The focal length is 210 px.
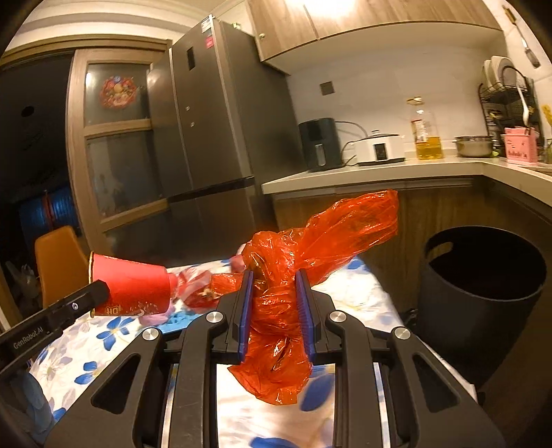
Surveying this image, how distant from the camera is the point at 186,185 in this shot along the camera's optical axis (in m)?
1.137

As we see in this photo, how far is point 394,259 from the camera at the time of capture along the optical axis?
0.812 metres

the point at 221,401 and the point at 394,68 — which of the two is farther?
the point at 394,68

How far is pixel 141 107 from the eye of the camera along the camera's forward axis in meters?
1.168

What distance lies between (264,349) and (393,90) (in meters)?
1.458

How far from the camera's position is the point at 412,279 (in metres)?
0.792

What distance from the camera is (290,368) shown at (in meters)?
0.105

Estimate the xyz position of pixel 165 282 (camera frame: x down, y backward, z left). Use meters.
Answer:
(0.058, -0.187, 0.109)

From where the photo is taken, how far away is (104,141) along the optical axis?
37.93 inches

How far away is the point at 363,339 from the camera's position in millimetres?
63

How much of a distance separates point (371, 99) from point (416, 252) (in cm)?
96.0

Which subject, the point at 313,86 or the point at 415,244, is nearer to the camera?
the point at 415,244

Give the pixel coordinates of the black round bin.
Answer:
[484, 303]

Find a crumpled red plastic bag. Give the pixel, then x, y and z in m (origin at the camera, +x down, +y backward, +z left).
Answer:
(289, 286), at (0.035, -0.117, -0.008)

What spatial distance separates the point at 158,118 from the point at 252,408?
4.891 feet

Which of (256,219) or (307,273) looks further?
(256,219)

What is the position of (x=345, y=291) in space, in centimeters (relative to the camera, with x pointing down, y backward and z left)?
(11.8, -34.9, -12.3)

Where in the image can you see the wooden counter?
(380, 175)

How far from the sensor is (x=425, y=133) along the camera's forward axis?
0.825 m

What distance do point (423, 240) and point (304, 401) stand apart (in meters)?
0.807
